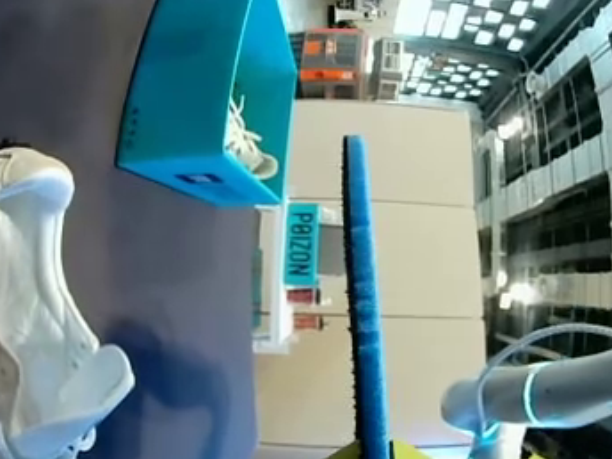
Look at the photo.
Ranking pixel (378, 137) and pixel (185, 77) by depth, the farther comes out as pixel (378, 137).
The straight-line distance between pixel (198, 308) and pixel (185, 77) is 413 mm.
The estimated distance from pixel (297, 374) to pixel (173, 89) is 2026 mm.
